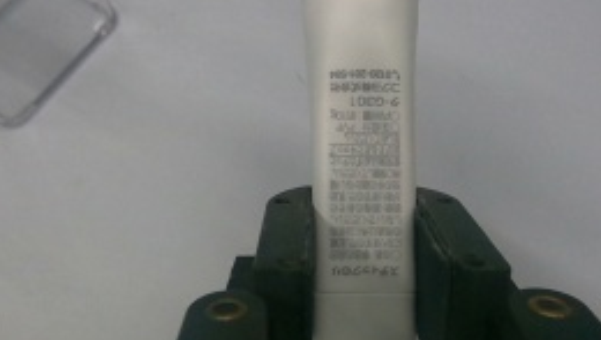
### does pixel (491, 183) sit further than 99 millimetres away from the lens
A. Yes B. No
A. Yes

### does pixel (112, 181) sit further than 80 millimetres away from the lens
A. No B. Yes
B. Yes

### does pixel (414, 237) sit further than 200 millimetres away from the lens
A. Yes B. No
B. No

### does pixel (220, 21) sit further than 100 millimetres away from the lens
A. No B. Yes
B. Yes

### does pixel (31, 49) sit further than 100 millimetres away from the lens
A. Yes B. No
A. Yes

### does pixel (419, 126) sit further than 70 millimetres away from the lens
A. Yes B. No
A. Yes

